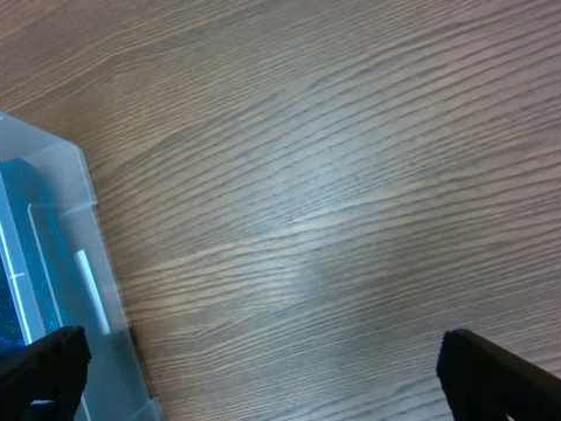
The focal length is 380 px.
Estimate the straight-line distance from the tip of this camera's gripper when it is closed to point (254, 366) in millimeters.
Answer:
287

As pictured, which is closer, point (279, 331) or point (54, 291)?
point (54, 291)

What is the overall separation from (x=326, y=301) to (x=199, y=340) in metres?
0.131

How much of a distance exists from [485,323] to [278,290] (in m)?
0.178

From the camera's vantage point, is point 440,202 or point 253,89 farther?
point 253,89

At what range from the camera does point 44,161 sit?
338 mm

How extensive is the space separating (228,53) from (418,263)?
265mm

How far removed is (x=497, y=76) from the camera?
12.93 inches

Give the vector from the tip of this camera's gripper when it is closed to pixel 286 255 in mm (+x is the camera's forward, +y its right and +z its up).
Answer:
(260, 10, -7)

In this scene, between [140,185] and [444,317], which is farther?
[140,185]

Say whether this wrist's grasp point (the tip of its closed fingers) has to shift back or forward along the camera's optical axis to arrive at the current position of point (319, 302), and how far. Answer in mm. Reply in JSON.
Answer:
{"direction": "forward", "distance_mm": 254}

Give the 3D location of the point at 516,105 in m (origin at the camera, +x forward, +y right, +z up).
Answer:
(0.326, 0.198, 0.088)

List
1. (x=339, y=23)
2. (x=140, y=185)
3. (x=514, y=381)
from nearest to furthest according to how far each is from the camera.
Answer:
1. (x=514, y=381)
2. (x=339, y=23)
3. (x=140, y=185)

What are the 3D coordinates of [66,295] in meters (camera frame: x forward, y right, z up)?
(0.311, -0.182, -0.072)

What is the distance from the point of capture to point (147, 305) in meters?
0.377

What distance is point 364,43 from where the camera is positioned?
347 mm

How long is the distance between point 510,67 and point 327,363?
0.989 feet

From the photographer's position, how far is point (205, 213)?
36.8 centimetres

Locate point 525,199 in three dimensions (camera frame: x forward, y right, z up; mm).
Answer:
(323, 203, 9)

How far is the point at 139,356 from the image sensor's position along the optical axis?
377mm

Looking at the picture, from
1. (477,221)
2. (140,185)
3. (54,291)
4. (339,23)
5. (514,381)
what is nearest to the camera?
(514,381)

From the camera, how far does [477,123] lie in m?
0.330

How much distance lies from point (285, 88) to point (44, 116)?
266 millimetres

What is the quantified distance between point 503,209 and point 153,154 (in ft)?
1.065

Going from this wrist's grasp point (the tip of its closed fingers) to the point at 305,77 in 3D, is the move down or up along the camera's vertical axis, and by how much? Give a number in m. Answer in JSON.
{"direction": "up", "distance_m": 0.158}

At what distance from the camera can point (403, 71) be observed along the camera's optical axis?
13.41 inches

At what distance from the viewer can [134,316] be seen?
379 mm
